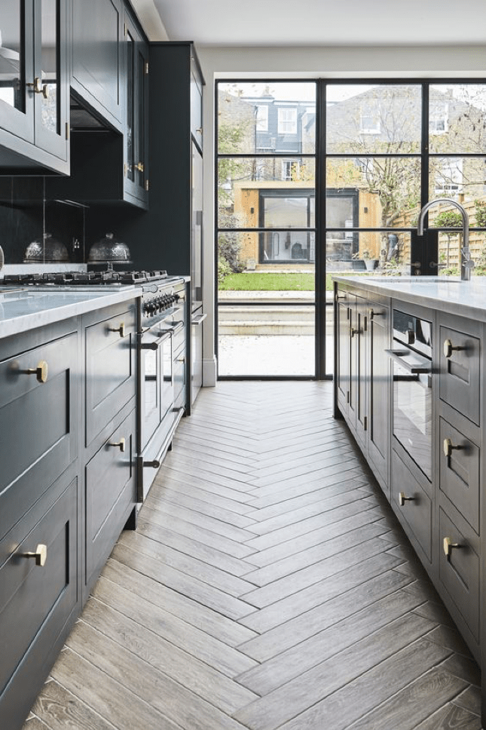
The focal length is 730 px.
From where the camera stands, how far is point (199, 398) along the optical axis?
5391 millimetres

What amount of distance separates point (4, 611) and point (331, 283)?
5.18m

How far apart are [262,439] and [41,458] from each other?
265 centimetres

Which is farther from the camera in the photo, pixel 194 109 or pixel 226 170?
pixel 226 170

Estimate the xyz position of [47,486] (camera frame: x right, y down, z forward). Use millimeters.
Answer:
(-397, 247, 1487)

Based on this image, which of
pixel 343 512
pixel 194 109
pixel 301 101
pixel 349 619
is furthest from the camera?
pixel 301 101

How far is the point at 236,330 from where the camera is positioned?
245 inches

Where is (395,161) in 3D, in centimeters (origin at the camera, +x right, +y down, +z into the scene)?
(126, -169, 607)

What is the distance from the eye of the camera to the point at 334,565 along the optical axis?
2.27 metres

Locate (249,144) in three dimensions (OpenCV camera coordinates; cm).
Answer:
(5, -184, 609)

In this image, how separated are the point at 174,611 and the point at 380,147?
16.3 feet

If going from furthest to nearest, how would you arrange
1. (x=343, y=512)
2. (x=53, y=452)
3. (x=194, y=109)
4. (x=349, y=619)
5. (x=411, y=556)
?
1. (x=194, y=109)
2. (x=343, y=512)
3. (x=411, y=556)
4. (x=349, y=619)
5. (x=53, y=452)

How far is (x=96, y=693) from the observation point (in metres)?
1.56

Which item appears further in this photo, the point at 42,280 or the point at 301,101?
the point at 301,101

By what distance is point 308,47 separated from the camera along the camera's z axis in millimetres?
5770

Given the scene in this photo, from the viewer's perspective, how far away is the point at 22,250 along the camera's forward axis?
332 cm

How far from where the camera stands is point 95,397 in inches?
76.7

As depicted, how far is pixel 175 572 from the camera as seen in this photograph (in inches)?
87.8

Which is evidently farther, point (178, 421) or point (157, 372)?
point (178, 421)

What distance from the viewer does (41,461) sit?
1.44m

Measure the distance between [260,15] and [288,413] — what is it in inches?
108

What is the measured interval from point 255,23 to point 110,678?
476cm

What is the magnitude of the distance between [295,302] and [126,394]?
3.89 m
